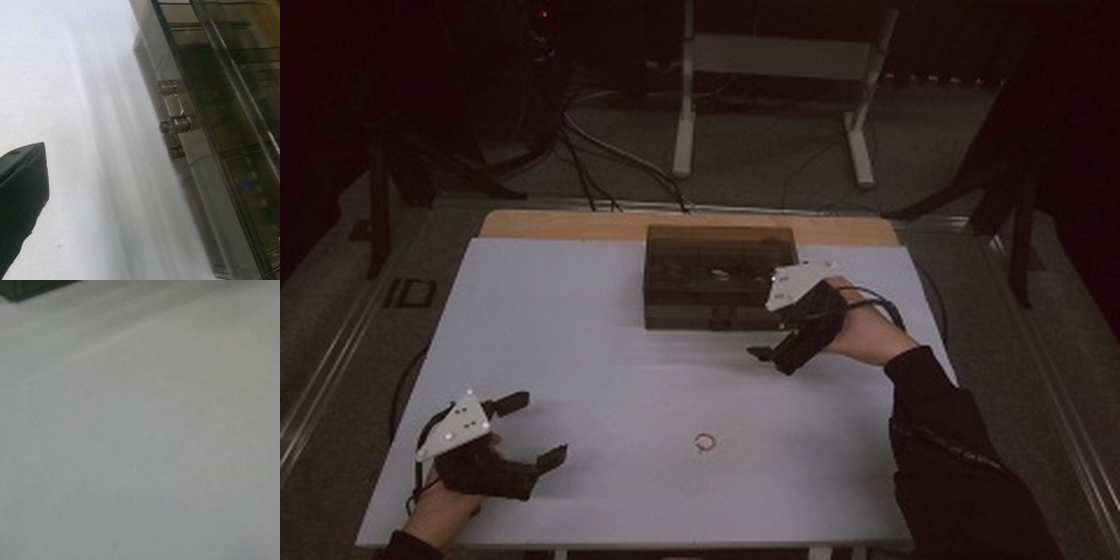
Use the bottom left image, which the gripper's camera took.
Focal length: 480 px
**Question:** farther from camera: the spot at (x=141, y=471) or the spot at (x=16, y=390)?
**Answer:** The spot at (x=16, y=390)

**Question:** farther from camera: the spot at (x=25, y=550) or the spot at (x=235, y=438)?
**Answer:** The spot at (x=235, y=438)

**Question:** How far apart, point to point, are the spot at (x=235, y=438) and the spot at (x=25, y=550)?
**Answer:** Around 109 mm

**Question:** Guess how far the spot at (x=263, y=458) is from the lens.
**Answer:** Around 216 mm

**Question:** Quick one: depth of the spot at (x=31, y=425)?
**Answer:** Around 213 mm

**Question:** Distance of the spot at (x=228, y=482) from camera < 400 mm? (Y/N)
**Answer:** Y

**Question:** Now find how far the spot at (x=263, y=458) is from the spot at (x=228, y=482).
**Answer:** Around 25 mm

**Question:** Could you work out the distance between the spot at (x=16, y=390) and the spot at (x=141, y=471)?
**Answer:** Around 77 mm

